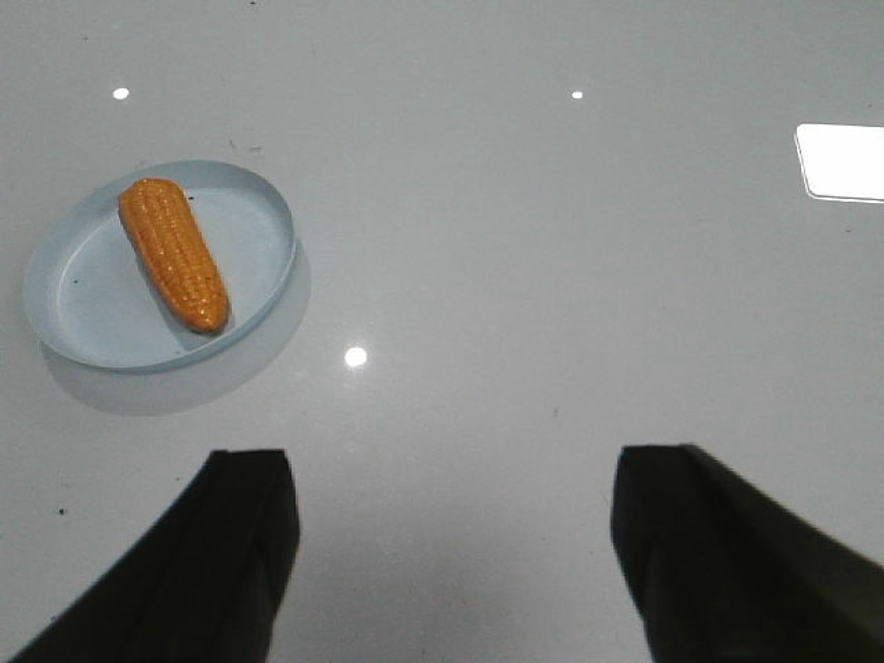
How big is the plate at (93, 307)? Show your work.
Physical size ≈ 18.3 cm
Edge pixels: (36, 331), (286, 205)
Apparent size = √((286 − 36)² + (331 − 205)²) = 280 px
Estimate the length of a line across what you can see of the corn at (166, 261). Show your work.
Physical size ≈ 4.0 cm
Edge pixels: (146, 272), (204, 243)
Apparent size = √((204 − 146)² + (272 − 243)²) = 65 px
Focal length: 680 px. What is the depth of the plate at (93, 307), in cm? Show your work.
Distance = focal length × physical size ÷ apparent size = 680 × 18.3 ÷ 280 = 44.4 cm
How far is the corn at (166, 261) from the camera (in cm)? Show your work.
Distance = focal length × physical size ÷ apparent size = 680 × 4.0 ÷ 65 = 41.8 cm
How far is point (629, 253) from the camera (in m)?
0.467
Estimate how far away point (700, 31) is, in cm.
60.5
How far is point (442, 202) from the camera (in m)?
0.505
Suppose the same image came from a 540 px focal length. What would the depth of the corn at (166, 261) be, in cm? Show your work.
Distance = focal length × physical size ÷ apparent size = 540 × 4.0 ÷ 65 = 33.2 cm
